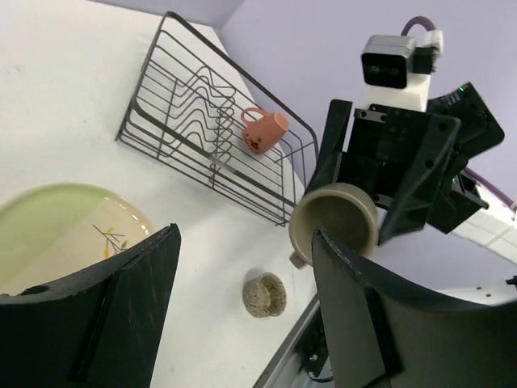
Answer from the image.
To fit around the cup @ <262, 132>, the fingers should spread 94 mm.
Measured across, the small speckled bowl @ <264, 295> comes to 79 mm.
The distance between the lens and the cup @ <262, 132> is 646 mm.
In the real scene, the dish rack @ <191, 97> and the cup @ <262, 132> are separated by 164 mm, point to point.
